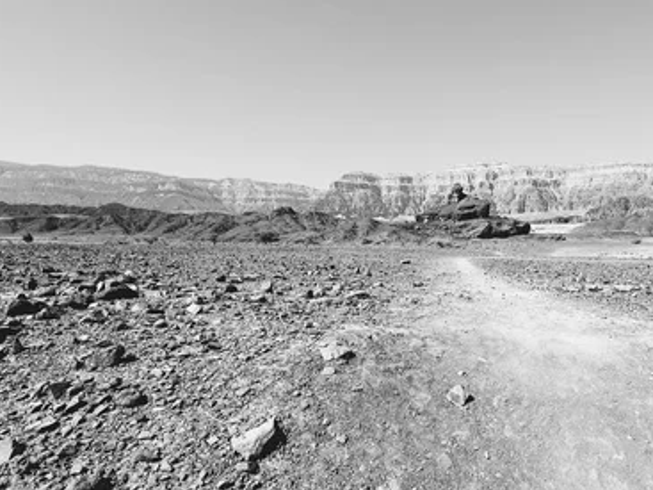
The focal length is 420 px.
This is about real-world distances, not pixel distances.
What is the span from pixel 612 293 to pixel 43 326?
1444 cm

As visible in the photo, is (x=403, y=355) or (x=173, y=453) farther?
(x=403, y=355)

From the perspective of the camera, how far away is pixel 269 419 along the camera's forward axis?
16.8 ft

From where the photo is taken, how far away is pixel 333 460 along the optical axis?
4.66m

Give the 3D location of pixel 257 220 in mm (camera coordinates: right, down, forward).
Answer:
(-7564, -2979, 53046)

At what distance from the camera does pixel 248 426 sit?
510 centimetres

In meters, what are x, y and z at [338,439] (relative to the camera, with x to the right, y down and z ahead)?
(0.20, 2.23, 4.96)

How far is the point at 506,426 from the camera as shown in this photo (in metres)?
5.19

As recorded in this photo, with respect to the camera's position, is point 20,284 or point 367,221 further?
point 367,221

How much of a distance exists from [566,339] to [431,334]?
2729mm

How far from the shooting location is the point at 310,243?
4129 centimetres

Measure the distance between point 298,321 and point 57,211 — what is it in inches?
3207

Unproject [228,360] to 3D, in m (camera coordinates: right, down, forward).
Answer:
(-1.35, 1.72, 6.74)

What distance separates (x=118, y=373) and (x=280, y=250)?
2647 centimetres

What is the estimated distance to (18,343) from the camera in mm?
7450

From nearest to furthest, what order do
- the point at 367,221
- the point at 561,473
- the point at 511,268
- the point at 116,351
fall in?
the point at 561,473
the point at 116,351
the point at 511,268
the point at 367,221

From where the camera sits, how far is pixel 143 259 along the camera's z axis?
76.5 ft

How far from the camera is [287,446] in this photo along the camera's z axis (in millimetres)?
4833

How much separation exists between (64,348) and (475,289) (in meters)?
10.9

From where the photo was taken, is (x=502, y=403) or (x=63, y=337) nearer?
(x=502, y=403)

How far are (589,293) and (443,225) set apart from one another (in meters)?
42.7

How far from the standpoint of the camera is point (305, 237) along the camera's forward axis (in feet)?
142

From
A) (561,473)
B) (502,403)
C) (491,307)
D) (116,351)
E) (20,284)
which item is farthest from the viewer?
(20,284)
